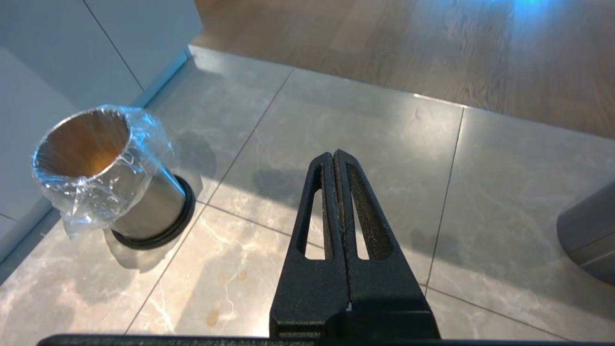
At full length, the trash bin at pixel x=107, y=181 measures close to 32.8 cm.
